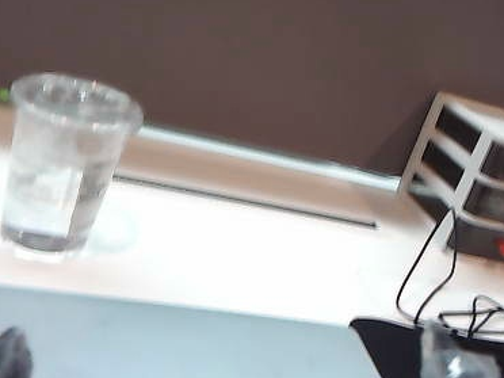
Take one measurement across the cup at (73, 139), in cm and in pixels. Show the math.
Actual span ≈ 13.6 cm
Endpoints: (66, 250), (78, 79)
Span in pixels = √((78 − 66)² + (250 − 79)²) = 171 px
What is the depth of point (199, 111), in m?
0.771
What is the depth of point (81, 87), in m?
0.493
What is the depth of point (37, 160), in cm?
44.3
